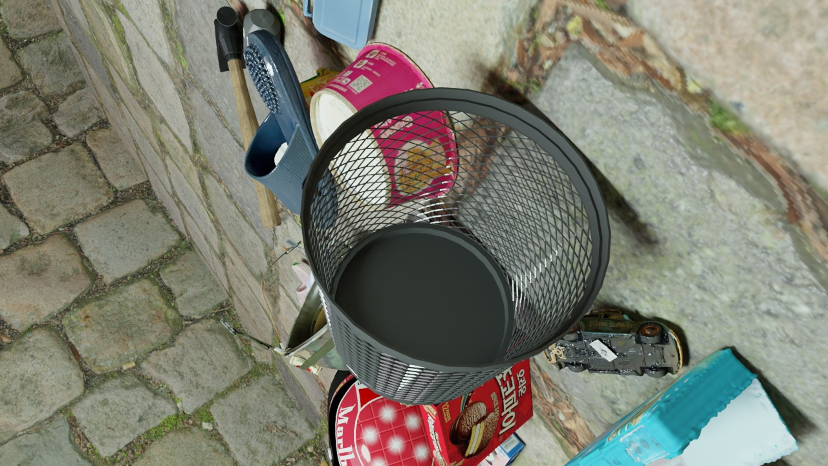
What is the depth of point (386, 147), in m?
0.586
